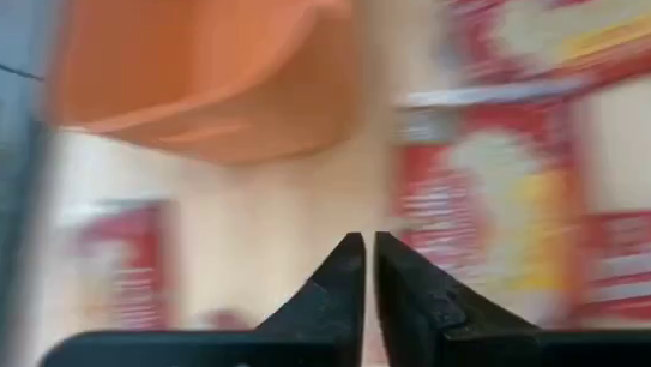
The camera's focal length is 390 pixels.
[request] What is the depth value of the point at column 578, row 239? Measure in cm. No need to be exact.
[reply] 20 cm
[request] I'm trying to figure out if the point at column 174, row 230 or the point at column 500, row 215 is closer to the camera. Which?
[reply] The point at column 500, row 215
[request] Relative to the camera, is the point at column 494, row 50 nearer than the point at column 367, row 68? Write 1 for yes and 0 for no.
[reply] 1
